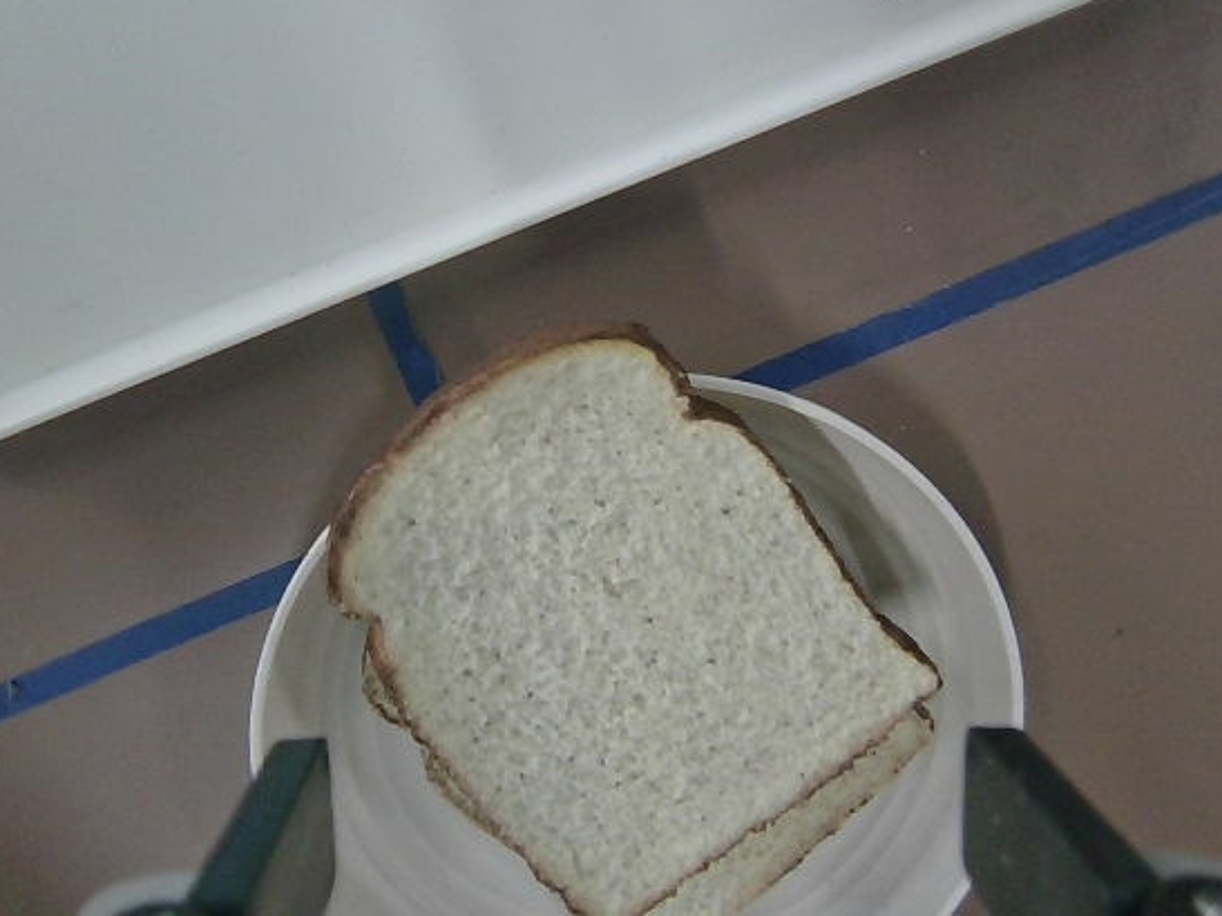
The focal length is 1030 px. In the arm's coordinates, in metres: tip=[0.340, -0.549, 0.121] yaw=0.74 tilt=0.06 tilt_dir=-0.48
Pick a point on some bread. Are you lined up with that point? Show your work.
Bread: at (626, 646)
Where the gripper would land: (611, 597)
Offset right in the picture ≈ 0.003 m
Offset up in the picture ≈ -0.012 m
Picture right, in the arm's axes = (cos(yaw), sin(yaw)) = (cos(0.74), sin(0.74)) = (0.738, 0.674)
Picture up, in the arm's axes = (-sin(yaw), cos(yaw)) = (-0.674, 0.738)
Move = offset right × picture right + offset up × picture up = 0.003 × (0.738, 0.674) + (-0.012) × (-0.674, 0.738) = (0.010, -0.007) m
Target = tip + move = (0.340, -0.549) + (0.010, -0.007) = (0.350, -0.556) m
Length of the move = √(0.010² + (-0.007)²) = 0.012 m
Lined up (within 0.02 m)? 0.012 < 0.02, so yes
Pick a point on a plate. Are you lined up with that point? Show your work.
Plate: at (412, 854)
Where the gripper would land: (611, 597)
Offset right in the picture ≈ -0.053 m
Offset up in the picture ≈ -0.091 m
Picture right, in the arm's axes = (cos(yaw), sin(yaw)) = (cos(0.74), sin(0.74)) = (0.738, 0.674)
Picture up, in the arm's axes = (-sin(yaw), cos(yaw)) = (-0.674, 0.738)
Move = offset right × picture right + offset up × picture up = -0.053 × (0.738, 0.674) + (-0.091) × (-0.674, 0.738) = (0.022, -0.103) m
Target = tip + move = (0.340, -0.549) + (0.022, -0.103) = (0.362, -0.652) m
Length of the move = √(0.022² + (-0.103)²) = 0.105 m
Lined up (within 0.02 m)? 0.105 ≥ 0.02, so no
